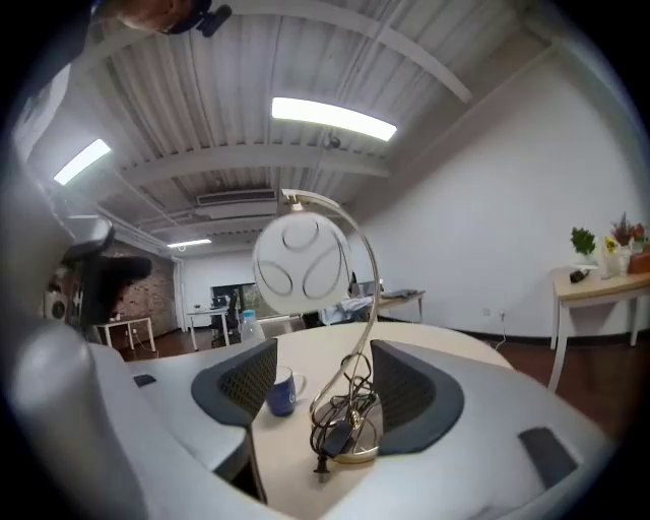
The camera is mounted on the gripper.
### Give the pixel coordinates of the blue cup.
(281, 391)

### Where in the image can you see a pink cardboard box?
not in view

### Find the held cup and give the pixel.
not in view

